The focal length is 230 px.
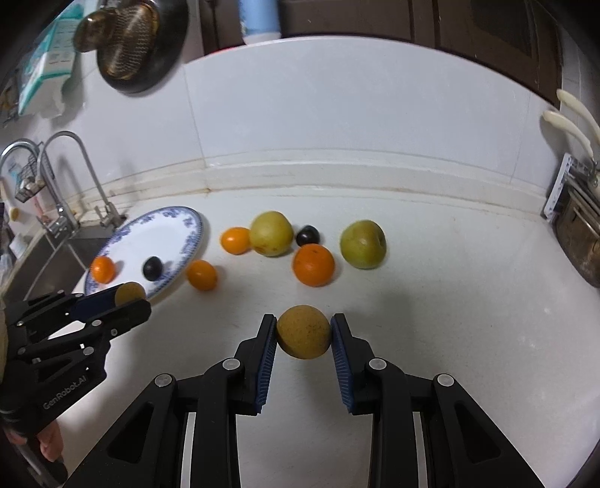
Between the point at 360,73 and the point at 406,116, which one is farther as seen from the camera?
the point at 406,116

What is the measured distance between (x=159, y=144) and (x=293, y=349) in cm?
44.7

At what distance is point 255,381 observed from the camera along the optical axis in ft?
0.244

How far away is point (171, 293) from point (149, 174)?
32.5 centimetres

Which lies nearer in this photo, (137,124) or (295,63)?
(295,63)

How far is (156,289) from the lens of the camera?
0.714 ft

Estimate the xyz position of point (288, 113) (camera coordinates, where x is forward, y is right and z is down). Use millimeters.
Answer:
(297, -23, -217)

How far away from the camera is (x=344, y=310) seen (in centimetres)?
20.6

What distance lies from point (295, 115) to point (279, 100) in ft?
0.111

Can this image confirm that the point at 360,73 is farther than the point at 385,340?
Yes

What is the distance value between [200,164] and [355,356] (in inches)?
16.39

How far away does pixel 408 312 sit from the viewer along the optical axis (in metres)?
0.197

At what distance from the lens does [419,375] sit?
153 millimetres

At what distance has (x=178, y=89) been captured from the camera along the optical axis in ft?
0.870

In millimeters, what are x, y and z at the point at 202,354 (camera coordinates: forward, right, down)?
(180, -90, 85)

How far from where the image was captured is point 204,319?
0.677ft

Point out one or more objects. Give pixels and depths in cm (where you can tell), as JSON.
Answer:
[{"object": "white tiled wall", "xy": [337, 112], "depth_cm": 28.8}, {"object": "perforated metal colander", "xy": [131, 41]}, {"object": "white countertop", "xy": [431, 338], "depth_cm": 17.5}, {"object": "steel sink", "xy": [56, 255]}]

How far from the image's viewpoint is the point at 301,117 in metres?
0.300
